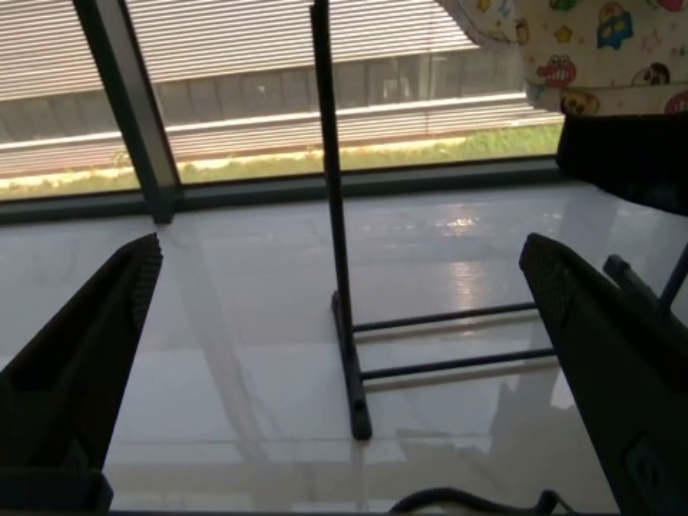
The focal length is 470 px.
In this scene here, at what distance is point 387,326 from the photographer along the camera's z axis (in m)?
0.81

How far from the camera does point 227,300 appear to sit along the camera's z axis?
85.8cm

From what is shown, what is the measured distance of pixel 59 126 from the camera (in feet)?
3.76

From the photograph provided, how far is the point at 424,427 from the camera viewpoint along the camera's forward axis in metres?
0.68

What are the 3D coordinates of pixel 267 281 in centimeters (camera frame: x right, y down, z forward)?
(-14.9, 4.6, 88.9)

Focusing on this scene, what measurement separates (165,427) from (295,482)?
0.709ft

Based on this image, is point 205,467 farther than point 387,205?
No

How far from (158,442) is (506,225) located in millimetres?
769

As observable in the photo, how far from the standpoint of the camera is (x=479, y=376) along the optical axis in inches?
29.36

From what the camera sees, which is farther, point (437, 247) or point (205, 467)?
point (437, 247)

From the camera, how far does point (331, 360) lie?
768 mm

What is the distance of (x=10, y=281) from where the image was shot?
904 millimetres

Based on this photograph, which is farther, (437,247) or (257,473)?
(437,247)

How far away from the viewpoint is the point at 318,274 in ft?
2.97

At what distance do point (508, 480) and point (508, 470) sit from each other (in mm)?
13

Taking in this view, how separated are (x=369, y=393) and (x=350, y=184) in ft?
1.76

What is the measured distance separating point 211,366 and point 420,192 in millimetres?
625

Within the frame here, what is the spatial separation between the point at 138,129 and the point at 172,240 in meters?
0.26

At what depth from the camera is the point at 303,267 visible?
916mm

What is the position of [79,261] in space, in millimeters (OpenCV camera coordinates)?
(-559, 8, 937)

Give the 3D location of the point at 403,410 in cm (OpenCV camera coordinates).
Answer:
(8.6, 22.6, 70.0)
